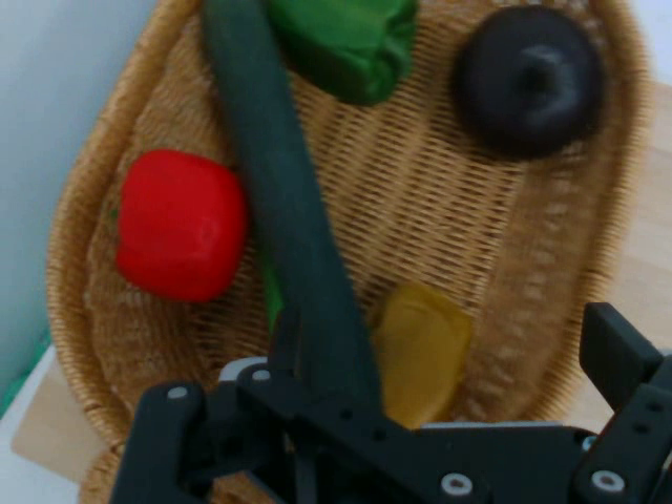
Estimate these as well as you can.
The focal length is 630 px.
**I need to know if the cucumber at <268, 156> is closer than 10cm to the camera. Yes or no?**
no

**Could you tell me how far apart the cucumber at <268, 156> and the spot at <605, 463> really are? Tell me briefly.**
Straight line: 24.0cm.

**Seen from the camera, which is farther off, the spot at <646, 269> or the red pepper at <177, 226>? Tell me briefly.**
The spot at <646, 269> is the farther one.

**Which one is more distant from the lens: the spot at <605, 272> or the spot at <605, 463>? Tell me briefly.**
The spot at <605, 272>, I'd say.

